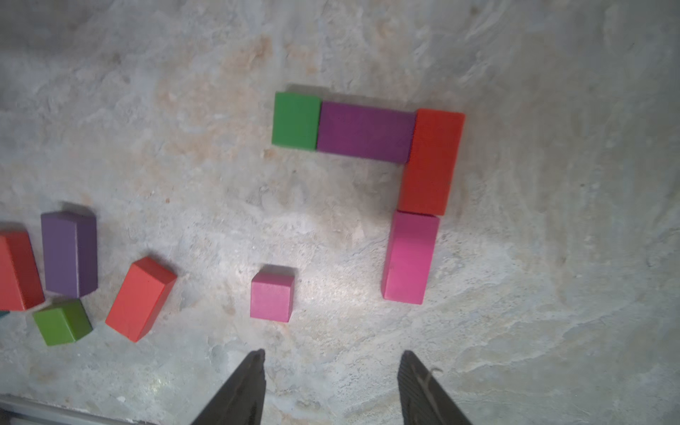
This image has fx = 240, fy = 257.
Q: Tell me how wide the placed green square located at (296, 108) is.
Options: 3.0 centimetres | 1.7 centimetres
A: 3.0 centimetres
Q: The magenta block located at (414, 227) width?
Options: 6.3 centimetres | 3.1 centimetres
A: 3.1 centimetres
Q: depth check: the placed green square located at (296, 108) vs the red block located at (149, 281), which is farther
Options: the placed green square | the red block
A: the red block
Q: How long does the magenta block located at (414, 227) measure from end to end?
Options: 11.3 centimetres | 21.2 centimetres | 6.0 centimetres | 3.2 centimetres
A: 6.0 centimetres
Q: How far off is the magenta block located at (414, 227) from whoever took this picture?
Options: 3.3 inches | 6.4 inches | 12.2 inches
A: 6.4 inches
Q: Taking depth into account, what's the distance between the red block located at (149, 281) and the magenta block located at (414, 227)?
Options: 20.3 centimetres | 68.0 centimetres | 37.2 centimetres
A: 20.3 centimetres
